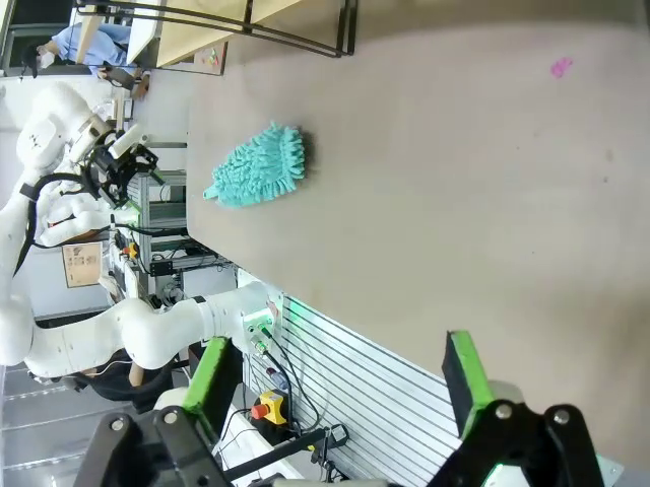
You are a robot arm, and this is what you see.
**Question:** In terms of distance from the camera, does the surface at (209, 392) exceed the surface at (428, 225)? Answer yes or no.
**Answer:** No.

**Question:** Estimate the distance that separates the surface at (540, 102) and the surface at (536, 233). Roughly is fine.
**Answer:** 128 mm.

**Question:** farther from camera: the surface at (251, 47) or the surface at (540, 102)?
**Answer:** The surface at (251, 47).

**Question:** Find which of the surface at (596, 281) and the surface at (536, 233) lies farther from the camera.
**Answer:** The surface at (536, 233).

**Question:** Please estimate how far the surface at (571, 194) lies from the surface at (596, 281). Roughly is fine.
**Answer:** 84 mm.

